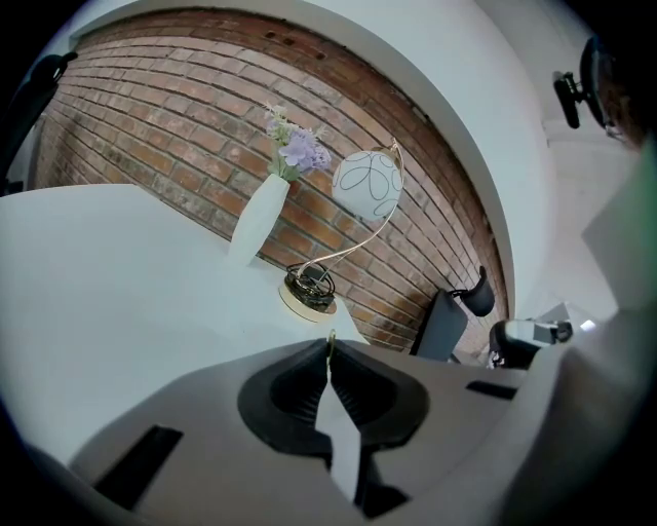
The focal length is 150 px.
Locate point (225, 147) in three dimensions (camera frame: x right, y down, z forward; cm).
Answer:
(-27.5, -30.9, 31.0)

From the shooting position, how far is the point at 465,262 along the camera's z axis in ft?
2.135

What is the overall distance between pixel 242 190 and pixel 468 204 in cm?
87.8

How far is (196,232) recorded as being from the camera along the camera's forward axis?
323 mm

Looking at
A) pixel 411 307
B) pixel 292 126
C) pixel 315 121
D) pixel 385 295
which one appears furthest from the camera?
pixel 411 307

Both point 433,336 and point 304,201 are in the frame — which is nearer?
point 304,201

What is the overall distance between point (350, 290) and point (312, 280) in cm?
21.4

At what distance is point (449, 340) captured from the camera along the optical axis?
631mm

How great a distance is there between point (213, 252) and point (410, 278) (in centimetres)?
66.9

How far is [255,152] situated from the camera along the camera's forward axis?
1.096ft

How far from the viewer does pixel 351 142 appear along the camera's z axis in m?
0.374

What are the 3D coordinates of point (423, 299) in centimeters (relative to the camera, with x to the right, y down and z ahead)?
(44.8, 17.2, 65.9)

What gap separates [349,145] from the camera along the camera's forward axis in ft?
1.233

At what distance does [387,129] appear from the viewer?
1.227 feet

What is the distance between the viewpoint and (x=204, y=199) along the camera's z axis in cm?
34.4

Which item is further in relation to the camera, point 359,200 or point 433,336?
point 433,336

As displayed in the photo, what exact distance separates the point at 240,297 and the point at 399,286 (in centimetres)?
56.0

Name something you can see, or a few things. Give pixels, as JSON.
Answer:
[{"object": "gold spoon", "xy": [332, 339]}]
